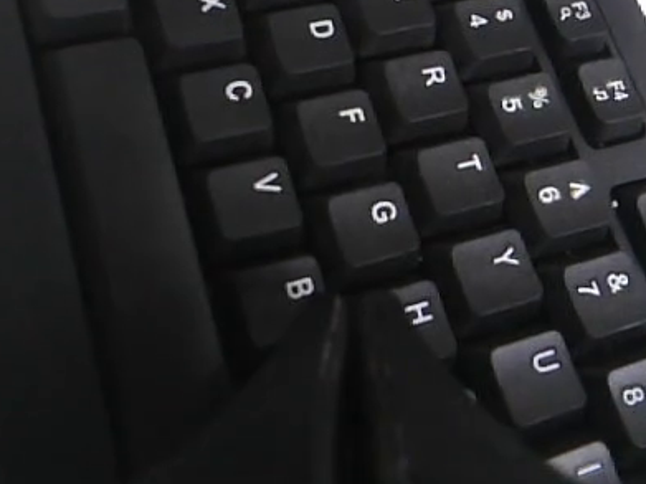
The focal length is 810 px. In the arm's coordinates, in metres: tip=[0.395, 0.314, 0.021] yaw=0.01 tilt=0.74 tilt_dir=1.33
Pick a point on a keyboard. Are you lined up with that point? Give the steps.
Keyboard: pixel (260, 58)
Spot straight below the gripper: (333, 400)
Gap right in the image ≈ -0.013 m
Gap up in the image ≈ 0.061 m
Image right, in the arm's axes = (cos(yaw), sin(yaw)) = (cos(0.01), sin(0.01)) = (1.000, 0.010)
Image up, in the arm's axes = (-sin(yaw), cos(yaw)) = (-0.010, 1.000)
Move = gap right * image right + gap up * image up = -0.013 * (1.000, 0.010) + 0.061 * (-0.010, 1.000) = (-0.014, 0.061) m
Goal = tip + move = (0.395, 0.314) + (-0.014, 0.061) = (0.381, 0.375) m
Distance to move = sqrt((-0.014)^2 + 0.061^2) = 0.063 m
Lined up (within 0.02 m)? 0.063 >= 0.02, so no
